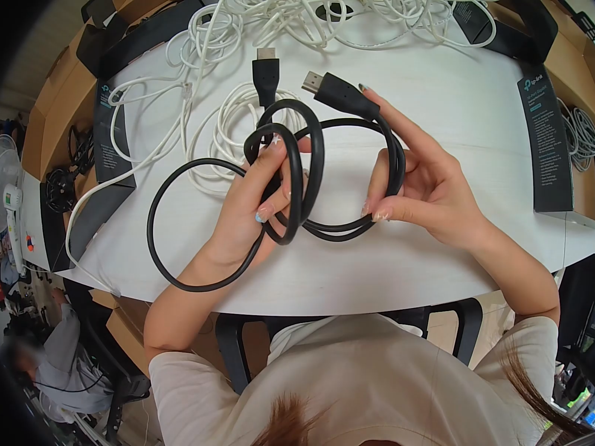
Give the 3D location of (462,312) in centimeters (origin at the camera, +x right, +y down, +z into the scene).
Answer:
(34.4, 19.5, 36.2)

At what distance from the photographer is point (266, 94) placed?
0.491 feet

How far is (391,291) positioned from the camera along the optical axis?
0.234m

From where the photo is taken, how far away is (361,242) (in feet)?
0.763

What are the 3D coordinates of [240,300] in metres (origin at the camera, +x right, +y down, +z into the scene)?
(-0.071, 0.093, 0.260)

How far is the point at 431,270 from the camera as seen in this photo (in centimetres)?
22.5

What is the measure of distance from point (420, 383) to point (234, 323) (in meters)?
0.364

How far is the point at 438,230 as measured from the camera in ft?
0.481

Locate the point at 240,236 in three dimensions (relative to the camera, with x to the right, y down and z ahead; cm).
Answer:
(-4.4, 1.0, 17.2)

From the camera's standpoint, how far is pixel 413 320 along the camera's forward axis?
0.402 metres

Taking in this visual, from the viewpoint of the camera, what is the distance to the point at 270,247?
0.202 metres

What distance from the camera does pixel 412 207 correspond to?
142 mm

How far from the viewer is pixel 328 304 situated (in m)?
0.245
